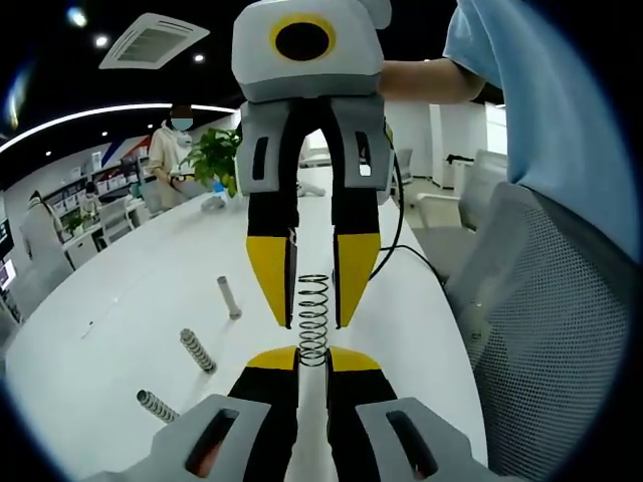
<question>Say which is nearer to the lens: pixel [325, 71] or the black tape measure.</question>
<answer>not in view</answer>
